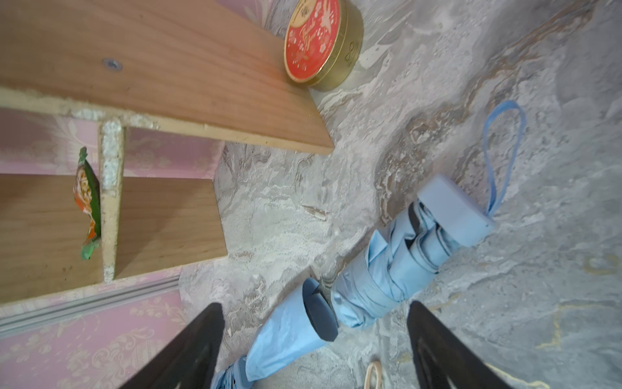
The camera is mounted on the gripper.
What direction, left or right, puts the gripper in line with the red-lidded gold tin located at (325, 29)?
I'd say right.
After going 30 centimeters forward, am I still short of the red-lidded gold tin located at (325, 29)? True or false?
false
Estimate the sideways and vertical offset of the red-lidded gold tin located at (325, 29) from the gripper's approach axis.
Move 1.2 centimeters to the right and 12.8 centimeters up.
